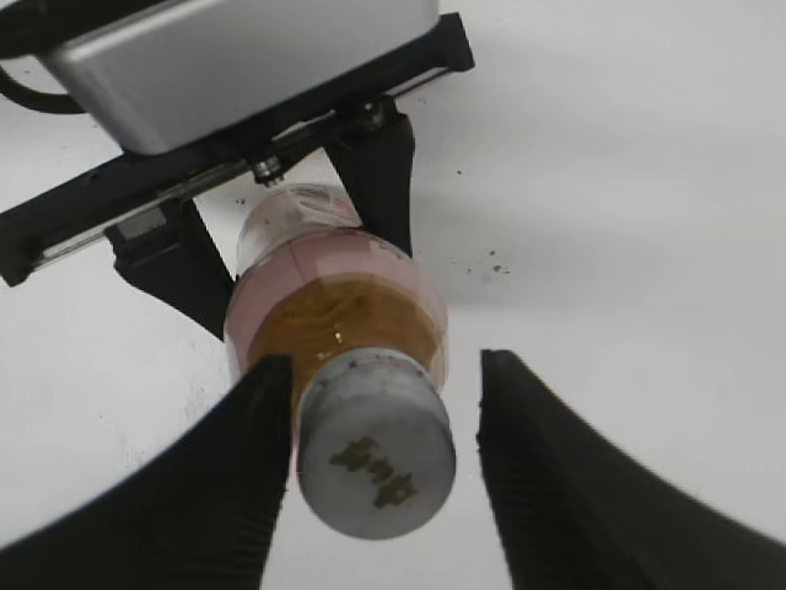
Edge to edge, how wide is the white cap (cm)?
3 cm.
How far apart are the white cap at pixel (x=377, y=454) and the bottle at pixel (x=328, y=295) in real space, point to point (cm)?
5 cm.
